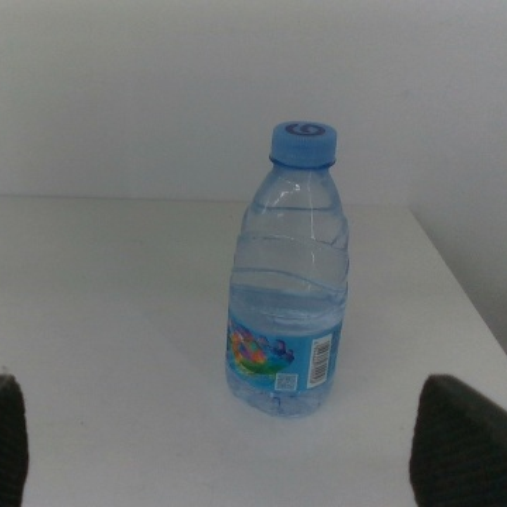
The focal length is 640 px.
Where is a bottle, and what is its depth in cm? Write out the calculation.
Position in the image: (292, 261)
Endpoints: (234, 263), (346, 274)
Span in pixels = √((346 − 234)² + (274 − 263)²) = 113 px
Physical span ≈ 6.0 cm
Distance = focal length × physical span / span in pixels = 640 × 6.0 / 113 = 34.0 cm
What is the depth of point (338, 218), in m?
0.33
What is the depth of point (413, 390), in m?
0.41
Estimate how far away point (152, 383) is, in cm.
40.4
